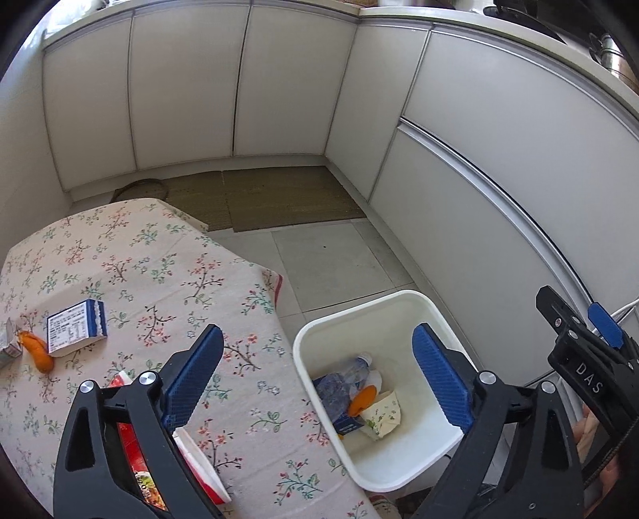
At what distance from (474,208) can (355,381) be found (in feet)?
1.446

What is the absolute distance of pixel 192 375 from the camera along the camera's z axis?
0.076 metres

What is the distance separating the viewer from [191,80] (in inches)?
22.66

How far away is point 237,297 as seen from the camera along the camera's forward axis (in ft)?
0.950

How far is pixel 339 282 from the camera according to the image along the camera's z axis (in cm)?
68.3

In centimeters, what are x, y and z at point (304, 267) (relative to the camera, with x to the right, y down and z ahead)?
(-4.2, 1.8, 69.0)

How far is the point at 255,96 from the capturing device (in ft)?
2.366

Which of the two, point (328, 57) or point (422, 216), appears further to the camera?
point (328, 57)

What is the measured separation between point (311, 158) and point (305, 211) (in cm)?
34.5

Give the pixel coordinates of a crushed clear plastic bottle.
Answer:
(351,369)

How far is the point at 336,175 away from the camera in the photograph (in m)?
1.062

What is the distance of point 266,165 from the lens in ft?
3.261

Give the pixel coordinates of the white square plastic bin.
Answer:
(399,307)

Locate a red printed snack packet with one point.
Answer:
[131, 451]

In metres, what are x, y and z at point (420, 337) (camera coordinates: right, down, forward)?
(0.047, 0.035, 0.103)

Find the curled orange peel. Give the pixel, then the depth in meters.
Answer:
(363, 399), 0.395 meters

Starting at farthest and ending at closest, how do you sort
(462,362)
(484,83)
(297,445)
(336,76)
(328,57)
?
(336,76) > (328,57) > (484,83) > (297,445) > (462,362)

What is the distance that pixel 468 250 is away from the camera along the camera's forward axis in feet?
1.603

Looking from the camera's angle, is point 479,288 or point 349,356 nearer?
point 349,356

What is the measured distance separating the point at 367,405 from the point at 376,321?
17.9 centimetres

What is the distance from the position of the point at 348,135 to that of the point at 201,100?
1.834 feet
